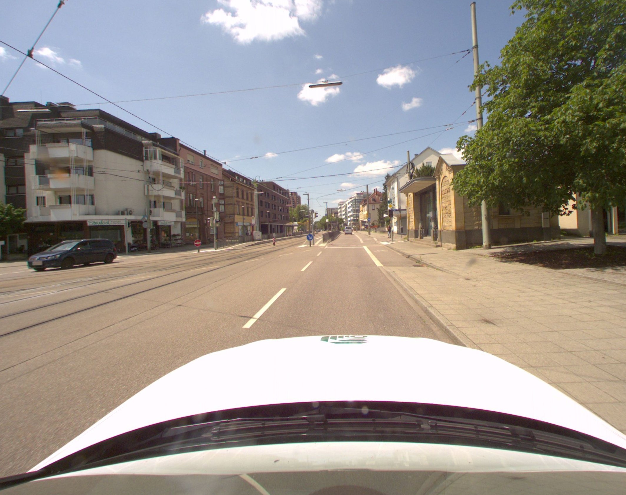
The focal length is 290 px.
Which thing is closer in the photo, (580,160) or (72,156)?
(580,160)

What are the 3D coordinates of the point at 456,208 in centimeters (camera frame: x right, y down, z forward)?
(765, -206, 1438)

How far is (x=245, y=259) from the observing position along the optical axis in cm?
1737

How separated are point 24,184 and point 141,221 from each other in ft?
36.2

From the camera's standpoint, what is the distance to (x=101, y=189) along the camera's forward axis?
2949cm

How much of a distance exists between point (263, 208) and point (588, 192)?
3055 inches

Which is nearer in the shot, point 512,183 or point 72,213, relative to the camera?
point 512,183

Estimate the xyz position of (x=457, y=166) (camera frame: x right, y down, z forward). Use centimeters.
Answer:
(768, -419, 1415)

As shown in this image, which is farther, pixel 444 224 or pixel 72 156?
pixel 72 156

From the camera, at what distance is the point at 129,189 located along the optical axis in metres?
32.5

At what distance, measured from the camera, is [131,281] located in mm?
10774

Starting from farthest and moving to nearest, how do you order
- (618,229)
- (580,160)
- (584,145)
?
(618,229), (580,160), (584,145)

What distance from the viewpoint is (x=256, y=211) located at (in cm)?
7580

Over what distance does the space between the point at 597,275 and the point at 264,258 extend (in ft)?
46.8

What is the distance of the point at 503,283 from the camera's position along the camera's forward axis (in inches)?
259

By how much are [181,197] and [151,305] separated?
3576 cm

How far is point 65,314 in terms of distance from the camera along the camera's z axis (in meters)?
6.56

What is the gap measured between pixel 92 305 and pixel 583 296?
33.8ft

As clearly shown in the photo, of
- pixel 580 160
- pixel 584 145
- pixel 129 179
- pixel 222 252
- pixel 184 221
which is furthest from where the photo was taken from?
pixel 184 221

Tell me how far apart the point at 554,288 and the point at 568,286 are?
1.04 ft

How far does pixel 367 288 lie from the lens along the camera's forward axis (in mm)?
7229

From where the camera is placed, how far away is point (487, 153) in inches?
330

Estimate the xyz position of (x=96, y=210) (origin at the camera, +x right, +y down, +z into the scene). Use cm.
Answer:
(-2073, -363, 2969)
